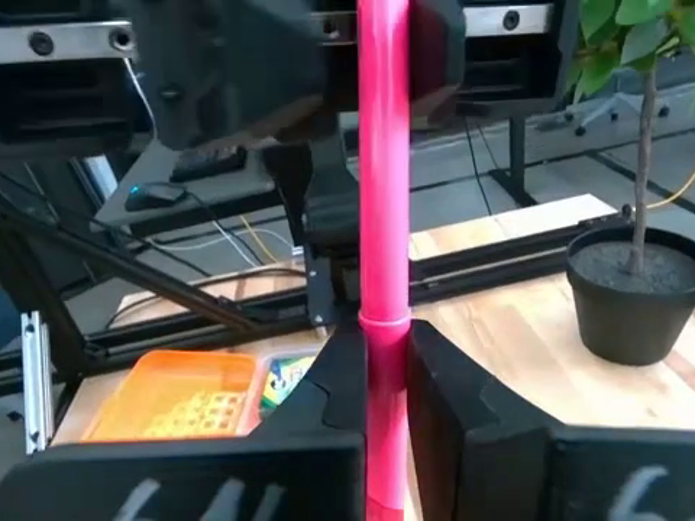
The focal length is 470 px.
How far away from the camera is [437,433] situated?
0.255 ft

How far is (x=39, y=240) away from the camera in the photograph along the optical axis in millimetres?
501

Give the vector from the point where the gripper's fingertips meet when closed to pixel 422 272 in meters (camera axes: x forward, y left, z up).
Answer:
(0.526, -0.090, 0.002)

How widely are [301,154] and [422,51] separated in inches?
32.11

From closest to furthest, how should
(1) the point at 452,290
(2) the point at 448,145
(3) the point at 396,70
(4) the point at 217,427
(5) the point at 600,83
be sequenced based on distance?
1. (3) the point at 396,70
2. (5) the point at 600,83
3. (4) the point at 217,427
4. (1) the point at 452,290
5. (2) the point at 448,145

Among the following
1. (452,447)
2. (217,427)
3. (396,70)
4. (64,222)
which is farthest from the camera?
(64,222)

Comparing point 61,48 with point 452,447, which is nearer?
point 452,447

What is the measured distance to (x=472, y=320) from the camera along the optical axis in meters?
0.558

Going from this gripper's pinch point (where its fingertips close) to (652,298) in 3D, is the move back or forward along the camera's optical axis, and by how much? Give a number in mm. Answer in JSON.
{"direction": "forward", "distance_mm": 282}

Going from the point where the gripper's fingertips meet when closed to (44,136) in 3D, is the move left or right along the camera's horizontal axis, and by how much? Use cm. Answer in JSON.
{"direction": "left", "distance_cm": 9.1}

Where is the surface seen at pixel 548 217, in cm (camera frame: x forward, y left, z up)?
(71.6, -30.4, 6.5)

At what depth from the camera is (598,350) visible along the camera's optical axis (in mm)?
470

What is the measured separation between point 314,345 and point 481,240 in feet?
0.990

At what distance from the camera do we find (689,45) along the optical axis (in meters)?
0.284

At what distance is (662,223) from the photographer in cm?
222.7

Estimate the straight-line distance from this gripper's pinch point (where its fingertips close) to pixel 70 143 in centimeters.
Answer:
10.1

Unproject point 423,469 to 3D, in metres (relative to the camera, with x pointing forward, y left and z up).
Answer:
(0.088, -0.014, -0.039)

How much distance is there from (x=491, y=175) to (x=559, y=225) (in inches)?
98.27

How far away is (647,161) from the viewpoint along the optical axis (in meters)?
0.394

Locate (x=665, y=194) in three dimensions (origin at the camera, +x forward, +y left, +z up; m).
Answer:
(2.457, -1.661, 0.344)

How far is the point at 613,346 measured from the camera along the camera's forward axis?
45.0 cm

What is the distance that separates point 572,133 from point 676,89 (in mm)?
837

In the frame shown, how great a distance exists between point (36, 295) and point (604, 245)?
0.624 metres

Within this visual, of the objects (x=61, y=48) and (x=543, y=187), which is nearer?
(x=61, y=48)

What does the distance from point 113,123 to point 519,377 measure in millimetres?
445

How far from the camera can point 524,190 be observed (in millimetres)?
2793

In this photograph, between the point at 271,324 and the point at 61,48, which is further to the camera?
the point at 271,324
